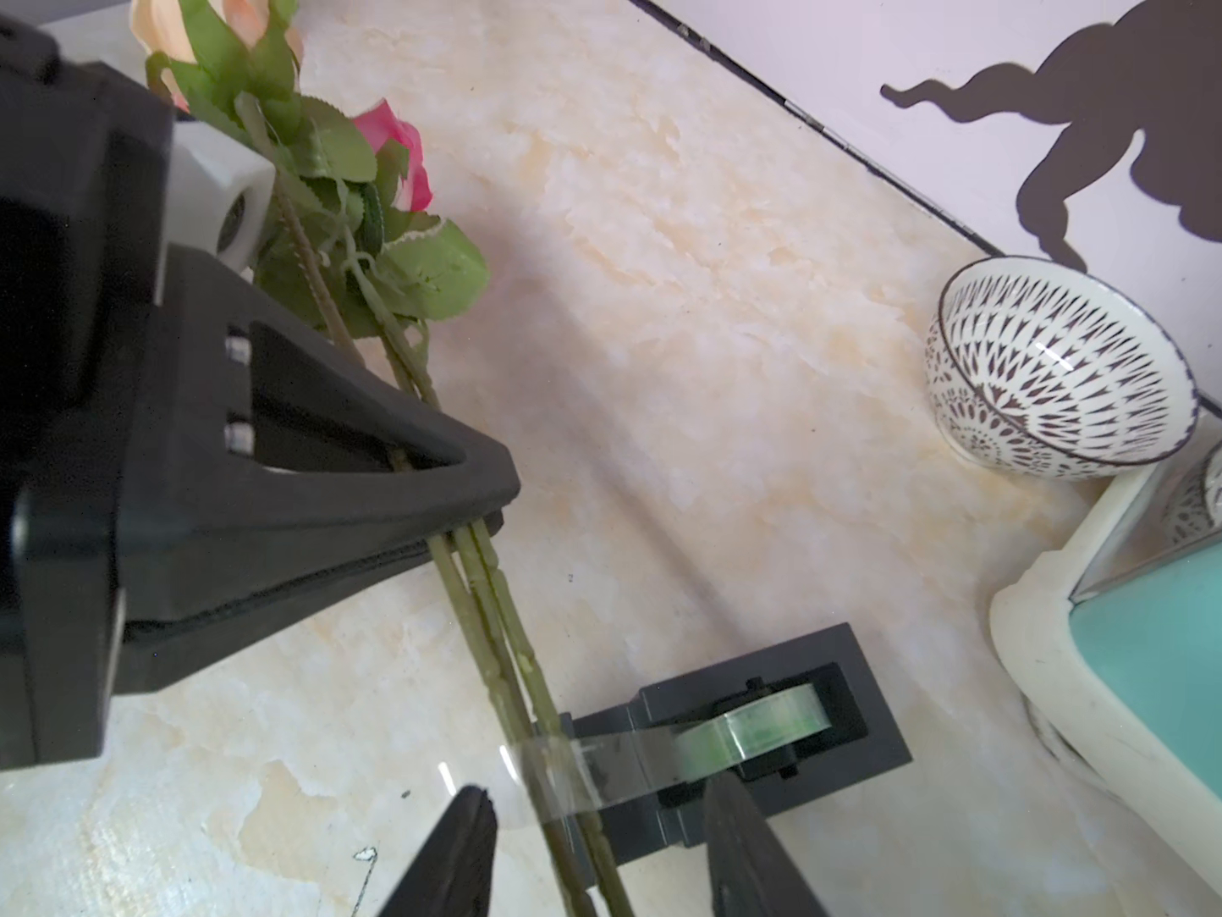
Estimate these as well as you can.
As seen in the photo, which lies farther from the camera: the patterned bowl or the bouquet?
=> the patterned bowl
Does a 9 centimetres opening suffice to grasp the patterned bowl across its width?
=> no
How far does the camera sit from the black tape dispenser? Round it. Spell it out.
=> eighteen centimetres
